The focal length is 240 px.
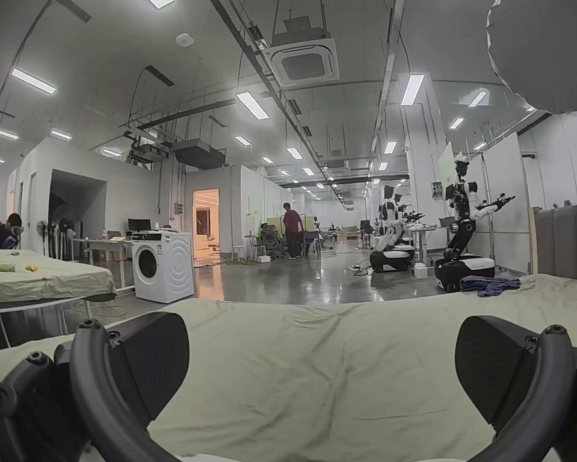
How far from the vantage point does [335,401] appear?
0.404 m

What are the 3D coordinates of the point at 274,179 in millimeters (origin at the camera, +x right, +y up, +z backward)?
(-515, 1824, -8498)

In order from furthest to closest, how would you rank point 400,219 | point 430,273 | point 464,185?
point 400,219
point 430,273
point 464,185

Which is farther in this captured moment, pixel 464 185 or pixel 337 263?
pixel 337 263

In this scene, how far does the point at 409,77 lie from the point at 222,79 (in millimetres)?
5073

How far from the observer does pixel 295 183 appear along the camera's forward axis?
8063mm

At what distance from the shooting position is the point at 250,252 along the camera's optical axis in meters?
7.321

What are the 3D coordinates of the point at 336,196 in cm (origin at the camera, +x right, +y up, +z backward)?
(159.9, 114.4, -778.1)

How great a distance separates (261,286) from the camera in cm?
393.3

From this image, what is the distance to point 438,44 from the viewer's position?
150.60 inches

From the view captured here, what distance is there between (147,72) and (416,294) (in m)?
8.014

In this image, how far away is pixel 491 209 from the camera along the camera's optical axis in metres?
2.011

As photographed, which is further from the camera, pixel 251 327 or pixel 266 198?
pixel 266 198

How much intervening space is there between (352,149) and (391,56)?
4315 millimetres

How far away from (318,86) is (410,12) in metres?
3.638

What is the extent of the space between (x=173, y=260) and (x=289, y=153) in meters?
6.519

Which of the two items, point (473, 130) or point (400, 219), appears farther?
point (473, 130)

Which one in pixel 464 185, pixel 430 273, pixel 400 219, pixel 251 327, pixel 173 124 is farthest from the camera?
pixel 173 124

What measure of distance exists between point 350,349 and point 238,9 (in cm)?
461.3

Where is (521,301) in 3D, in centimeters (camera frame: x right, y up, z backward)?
(88.3, -32.1, -60.4)

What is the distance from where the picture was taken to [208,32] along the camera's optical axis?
13.121ft

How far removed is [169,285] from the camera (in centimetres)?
267.1

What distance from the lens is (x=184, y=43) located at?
2.399 meters
